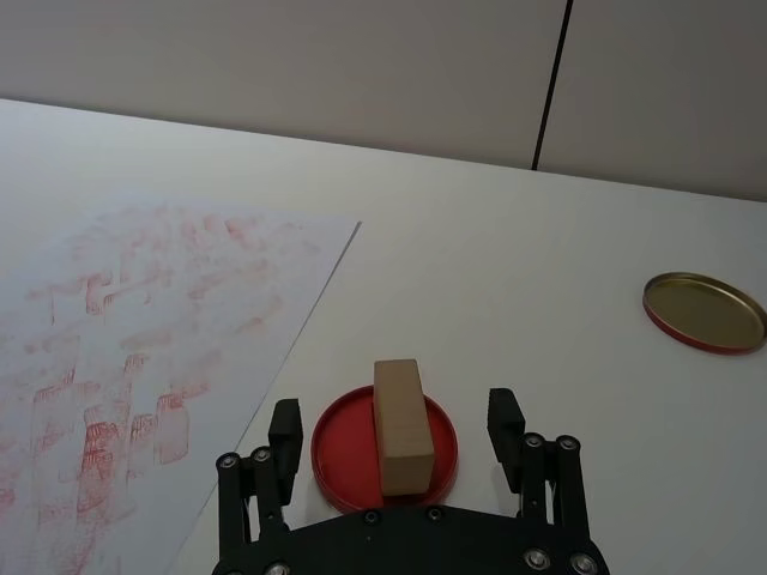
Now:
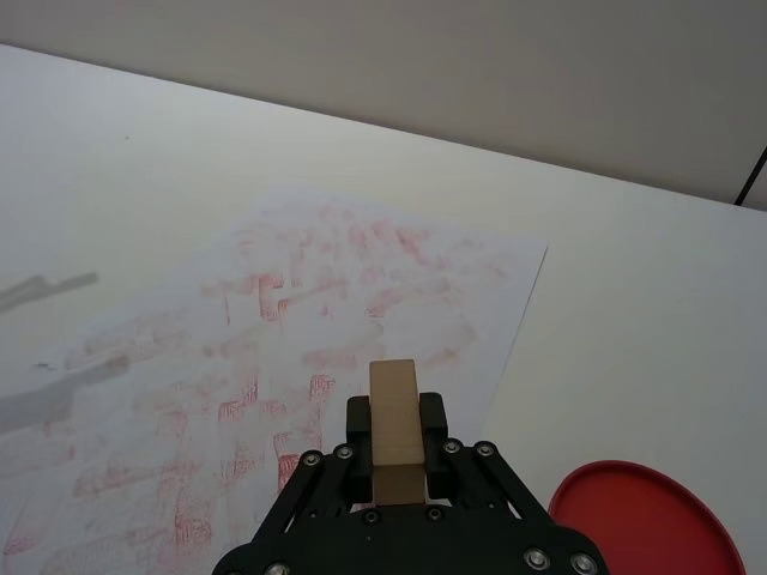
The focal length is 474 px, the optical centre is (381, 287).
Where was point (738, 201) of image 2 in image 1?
[534, 166]
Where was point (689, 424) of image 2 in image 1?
[451, 350]
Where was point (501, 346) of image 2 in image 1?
[304, 309]
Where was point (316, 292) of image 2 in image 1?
[142, 284]
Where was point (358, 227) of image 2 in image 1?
[190, 222]
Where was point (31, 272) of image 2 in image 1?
out of view
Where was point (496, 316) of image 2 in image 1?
[304, 285]
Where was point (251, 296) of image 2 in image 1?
[77, 295]
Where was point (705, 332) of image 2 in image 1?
[481, 276]
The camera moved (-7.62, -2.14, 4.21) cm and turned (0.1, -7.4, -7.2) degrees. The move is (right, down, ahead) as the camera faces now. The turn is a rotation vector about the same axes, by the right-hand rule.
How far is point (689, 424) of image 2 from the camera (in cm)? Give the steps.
In image 1: (451, 350)
Lens distortion: small
Without the rotation = (451, 350) rotated by (-0.1, 7.4, 7.2) degrees = (506, 365)
Shift in x = 506 − 689 = -183 px
Pixels from centre = 506 − 381 = 125 px
Depth = (focal length × move right − pixels from centre × move ahead) ÷ shift = (474 × (-7.62) − 125 × 4.21) ÷ (-183) = (-3611.88 − 526.25) ÷ (-183) = -4138.13 ÷ (-183) = 22.6 cm
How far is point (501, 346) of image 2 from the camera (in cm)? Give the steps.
In image 1: (304, 309)
Lens distortion: small
Without the rotation = (304, 309) rotated by (-0.1, 7.4, 7.2) degrees = (364, 304)
Shift in x = 364 − 501 = -137 px
Pixels from centre = 364 − 381 = -17 px
Depth = (focal length × move right − pixels from centre × move ahead) ÷ shift = (474 × (-7.62) − (-17) × 4.21) ÷ (-137) = (-3611.88 − (-71.57)) ÷ (-137) = -3540.31 ÷ (-137) = 25.8 cm
